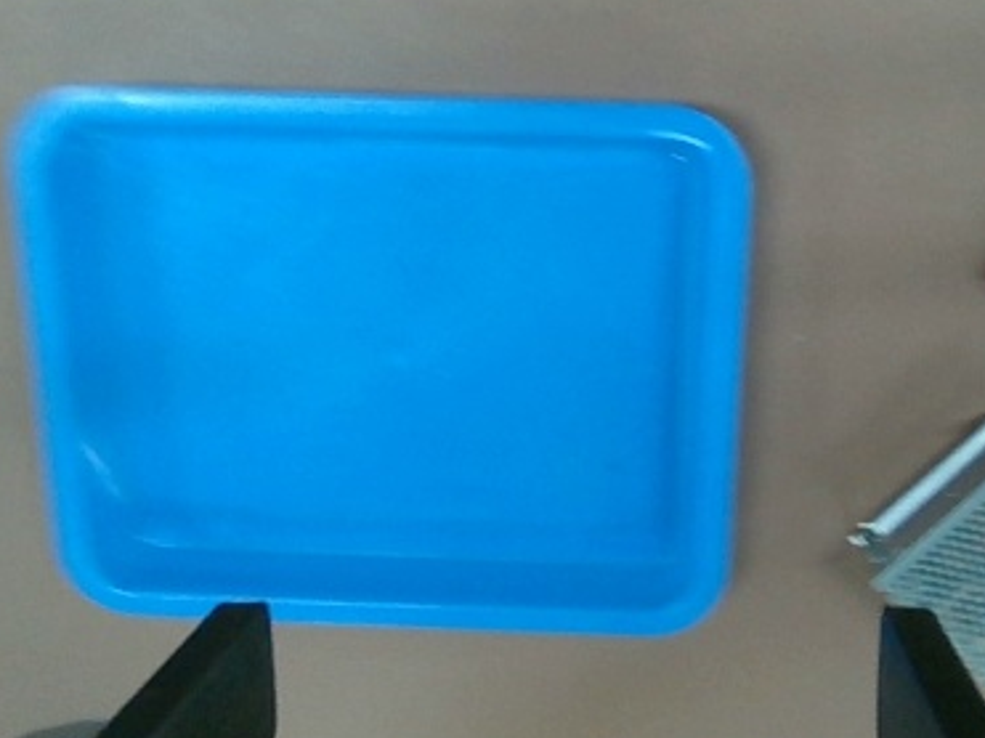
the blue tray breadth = 33 cm
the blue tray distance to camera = 51 cm
